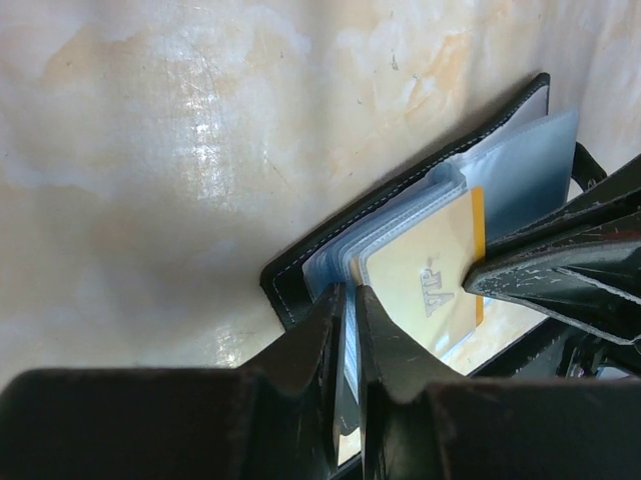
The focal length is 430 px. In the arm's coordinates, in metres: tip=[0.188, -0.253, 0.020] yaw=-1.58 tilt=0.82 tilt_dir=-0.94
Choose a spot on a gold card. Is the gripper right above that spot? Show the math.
Gold card: at (415, 269)
Where the gripper would land: (328, 285)
Error right in the picture ≈ 0.028 m
Error up in the picture ≈ 0.004 m
Picture right, in the arm's axes = (cos(yaw), sin(yaw)) = (cos(-1.58), sin(-1.58)) = (-0.009, -1.000)
Picture up, in the arm's axes = (-sin(yaw), cos(yaw)) = (1.000, -0.009)
Move = error right × picture right + error up × picture up = 0.028 × (-0.009, -1.000) + 0.004 × (1.000, -0.009) = (0.004, -0.028) m
Target = tip + move = (0.188, -0.253) + (0.004, -0.028) = (0.192, -0.281) m
Distance to move = √(0.004² + (-0.028)²) = 0.028 m
Lined up (within 0.02 m)? 0.028 ≥ 0.02, so no
